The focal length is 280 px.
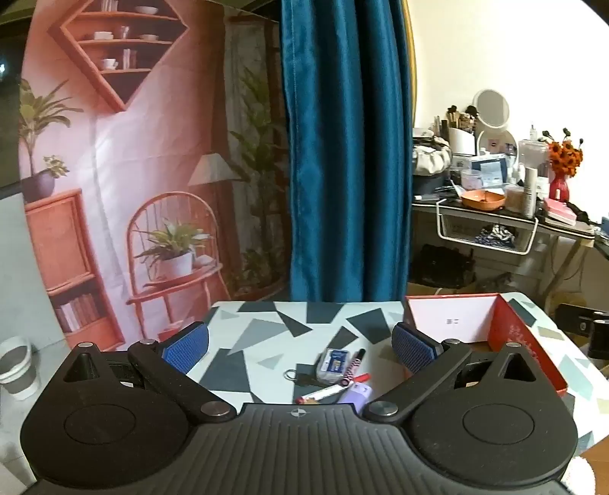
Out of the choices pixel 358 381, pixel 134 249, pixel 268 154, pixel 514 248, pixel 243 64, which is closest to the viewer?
pixel 358 381

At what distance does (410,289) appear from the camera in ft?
3.62

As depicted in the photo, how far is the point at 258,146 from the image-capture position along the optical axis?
125.0cm

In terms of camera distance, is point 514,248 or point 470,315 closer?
point 470,315

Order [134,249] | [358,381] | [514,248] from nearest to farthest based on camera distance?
[358,381], [514,248], [134,249]

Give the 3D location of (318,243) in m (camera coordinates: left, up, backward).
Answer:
(-0.050, 0.038, -0.736)

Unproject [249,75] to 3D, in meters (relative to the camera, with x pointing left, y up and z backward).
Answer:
(0.226, 0.839, -1.104)

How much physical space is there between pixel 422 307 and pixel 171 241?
0.88m

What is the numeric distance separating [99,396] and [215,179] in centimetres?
114.6

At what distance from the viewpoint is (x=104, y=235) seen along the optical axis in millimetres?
781

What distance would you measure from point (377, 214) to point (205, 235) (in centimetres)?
70.2

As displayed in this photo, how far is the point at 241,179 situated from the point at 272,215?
27.0 centimetres

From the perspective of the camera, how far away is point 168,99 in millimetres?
849

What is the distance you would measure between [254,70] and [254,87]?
91mm

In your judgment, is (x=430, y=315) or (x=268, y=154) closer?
(x=430, y=315)

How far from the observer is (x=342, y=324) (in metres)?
0.68

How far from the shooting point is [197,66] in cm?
89.5

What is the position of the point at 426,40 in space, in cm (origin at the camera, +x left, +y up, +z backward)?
(-59.8, 102.0, -94.7)

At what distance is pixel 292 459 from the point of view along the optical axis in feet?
0.15

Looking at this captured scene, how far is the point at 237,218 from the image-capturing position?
48.64 inches

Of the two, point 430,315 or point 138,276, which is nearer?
point 430,315

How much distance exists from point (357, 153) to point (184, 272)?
2.593 ft

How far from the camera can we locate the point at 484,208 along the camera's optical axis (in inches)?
28.55
